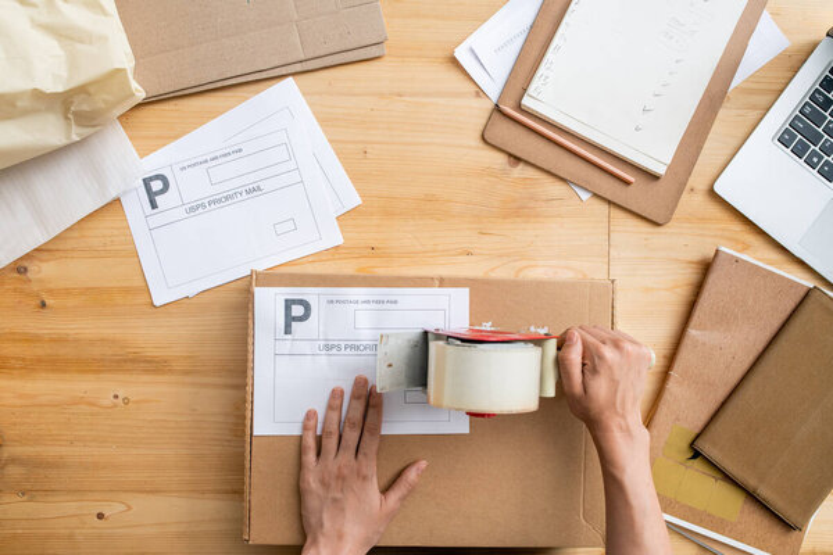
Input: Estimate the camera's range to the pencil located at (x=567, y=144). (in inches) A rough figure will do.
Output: 34 inches
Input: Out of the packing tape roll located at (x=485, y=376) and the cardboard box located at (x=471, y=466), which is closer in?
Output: the packing tape roll
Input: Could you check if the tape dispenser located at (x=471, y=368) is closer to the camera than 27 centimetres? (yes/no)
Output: no
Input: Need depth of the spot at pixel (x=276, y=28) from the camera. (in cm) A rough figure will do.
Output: 85 centimetres
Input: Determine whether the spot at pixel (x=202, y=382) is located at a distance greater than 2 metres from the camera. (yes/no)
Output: no
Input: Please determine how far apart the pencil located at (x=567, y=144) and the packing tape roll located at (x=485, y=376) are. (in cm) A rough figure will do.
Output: 34 centimetres
